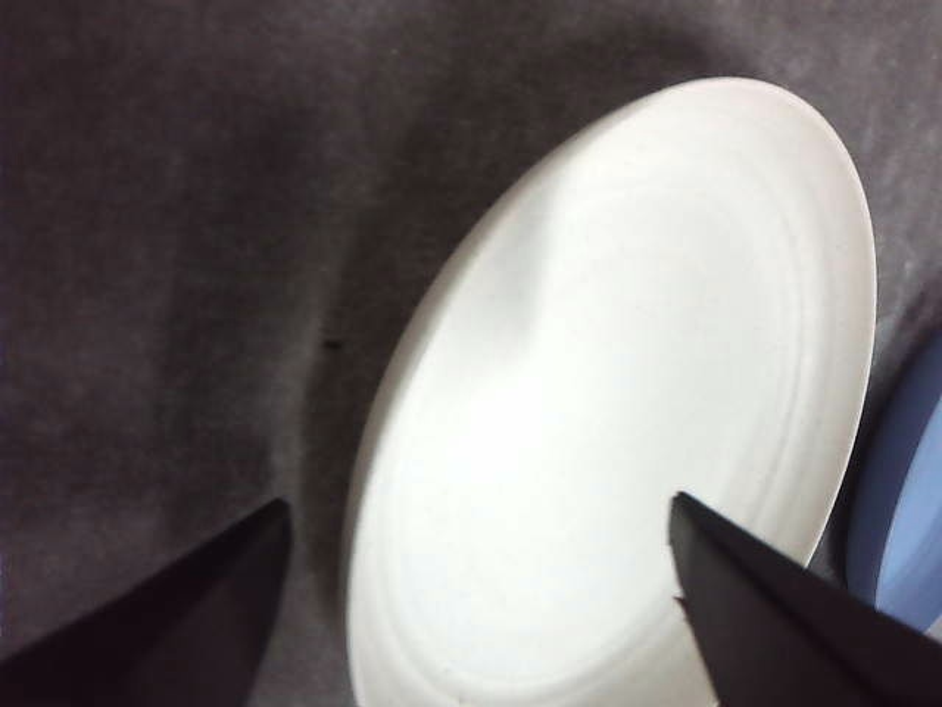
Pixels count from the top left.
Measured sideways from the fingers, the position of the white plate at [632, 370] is 4.3 centimetres to the right.
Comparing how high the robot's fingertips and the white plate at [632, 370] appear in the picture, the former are lower.
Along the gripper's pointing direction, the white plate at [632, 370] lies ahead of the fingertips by 7.7 centimetres.
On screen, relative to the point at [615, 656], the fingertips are higher.
